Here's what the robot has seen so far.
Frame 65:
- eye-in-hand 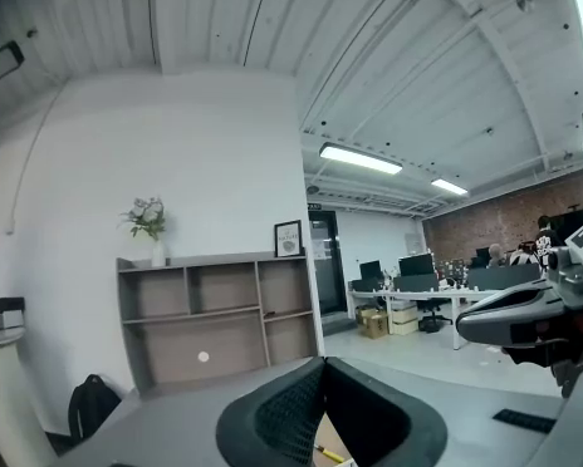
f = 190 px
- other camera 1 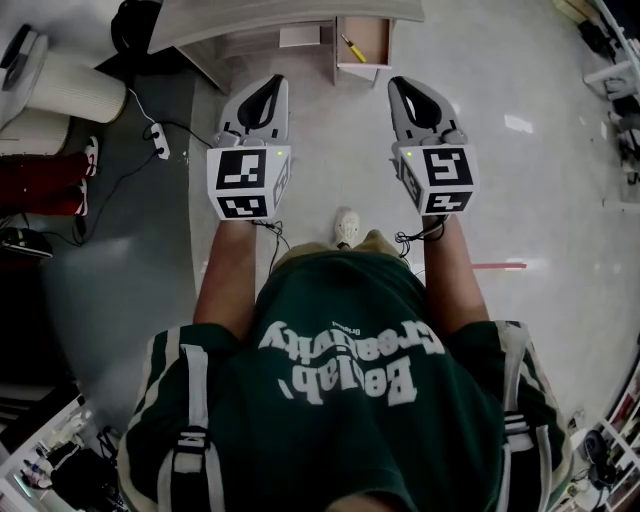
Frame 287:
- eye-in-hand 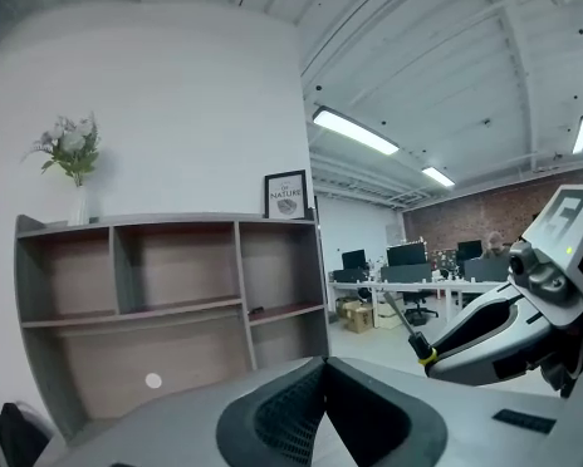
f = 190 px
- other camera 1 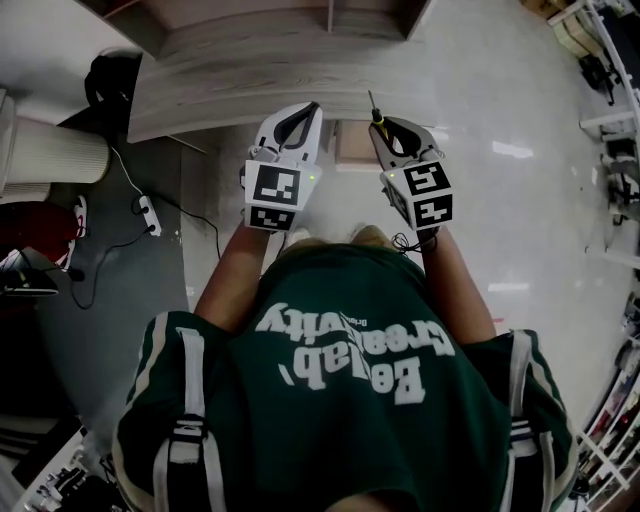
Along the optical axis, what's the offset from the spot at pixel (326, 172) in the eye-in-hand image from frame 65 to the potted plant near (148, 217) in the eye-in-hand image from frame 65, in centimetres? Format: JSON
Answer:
{"value_cm": -233.3}
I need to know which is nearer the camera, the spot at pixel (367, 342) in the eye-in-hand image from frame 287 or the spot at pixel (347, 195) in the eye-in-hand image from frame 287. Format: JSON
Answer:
{"value": "spot at pixel (367, 342) in the eye-in-hand image from frame 287"}
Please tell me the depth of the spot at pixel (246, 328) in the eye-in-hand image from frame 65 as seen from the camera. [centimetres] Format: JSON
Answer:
{"value_cm": 90.5}
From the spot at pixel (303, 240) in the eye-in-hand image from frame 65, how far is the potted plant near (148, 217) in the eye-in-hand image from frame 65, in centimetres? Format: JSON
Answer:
{"value_cm": 79.4}
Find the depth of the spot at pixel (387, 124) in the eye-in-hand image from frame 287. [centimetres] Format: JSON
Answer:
{"value_cm": 230.2}
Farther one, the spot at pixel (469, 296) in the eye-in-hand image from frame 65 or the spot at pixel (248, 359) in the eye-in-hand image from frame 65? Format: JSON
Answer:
{"value": "spot at pixel (469, 296) in the eye-in-hand image from frame 65"}
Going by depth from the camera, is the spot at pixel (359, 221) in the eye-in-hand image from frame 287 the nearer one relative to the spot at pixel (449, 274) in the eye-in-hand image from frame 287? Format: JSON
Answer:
{"value": false}
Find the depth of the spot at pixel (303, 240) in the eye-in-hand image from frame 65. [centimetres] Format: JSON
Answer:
{"value_cm": 112.3}
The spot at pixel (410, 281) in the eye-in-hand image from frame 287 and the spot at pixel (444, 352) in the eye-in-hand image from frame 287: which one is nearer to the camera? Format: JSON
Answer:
{"value": "spot at pixel (444, 352) in the eye-in-hand image from frame 287"}
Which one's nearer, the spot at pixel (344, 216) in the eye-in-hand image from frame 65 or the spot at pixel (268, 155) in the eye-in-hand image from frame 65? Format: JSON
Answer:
{"value": "spot at pixel (268, 155) in the eye-in-hand image from frame 65"}
